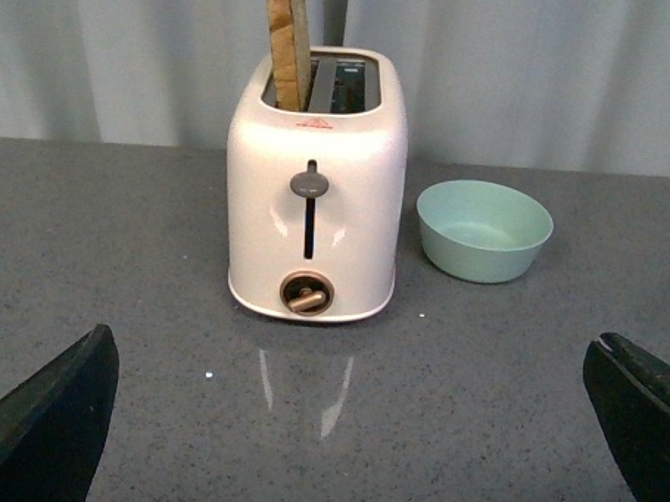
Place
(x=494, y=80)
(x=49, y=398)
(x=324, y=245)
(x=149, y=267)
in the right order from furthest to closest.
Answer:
(x=494, y=80) > (x=149, y=267) > (x=324, y=245) > (x=49, y=398)

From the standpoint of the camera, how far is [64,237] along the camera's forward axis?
547 mm

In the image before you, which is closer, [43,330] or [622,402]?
[622,402]

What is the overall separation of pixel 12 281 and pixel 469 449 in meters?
0.388

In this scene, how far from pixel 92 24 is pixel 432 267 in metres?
0.461

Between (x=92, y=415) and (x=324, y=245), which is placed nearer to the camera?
(x=92, y=415)

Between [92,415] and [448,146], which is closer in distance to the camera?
[92,415]

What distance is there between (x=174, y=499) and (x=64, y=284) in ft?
0.773

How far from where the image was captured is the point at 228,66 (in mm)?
661

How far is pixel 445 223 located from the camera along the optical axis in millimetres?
587

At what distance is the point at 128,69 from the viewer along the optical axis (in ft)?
2.175

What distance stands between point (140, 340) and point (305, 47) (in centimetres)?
26.4

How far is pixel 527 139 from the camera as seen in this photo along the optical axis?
2.365 feet

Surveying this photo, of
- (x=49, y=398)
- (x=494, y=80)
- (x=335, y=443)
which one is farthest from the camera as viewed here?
(x=494, y=80)

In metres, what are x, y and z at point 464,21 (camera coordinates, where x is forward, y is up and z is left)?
(0.634, 0.248, -0.139)

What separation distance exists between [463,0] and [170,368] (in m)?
0.478

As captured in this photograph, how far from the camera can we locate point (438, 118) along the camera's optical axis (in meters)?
0.710

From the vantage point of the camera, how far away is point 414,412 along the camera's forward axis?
15.69 inches

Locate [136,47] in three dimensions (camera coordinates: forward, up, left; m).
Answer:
(0.646, 0.232, 0.227)

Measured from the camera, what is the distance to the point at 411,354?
1.461ft

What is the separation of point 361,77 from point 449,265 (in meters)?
0.179

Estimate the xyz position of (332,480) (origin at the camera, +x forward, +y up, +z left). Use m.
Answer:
(0.351, -0.135, 0.002)

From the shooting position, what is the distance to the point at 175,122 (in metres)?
0.711
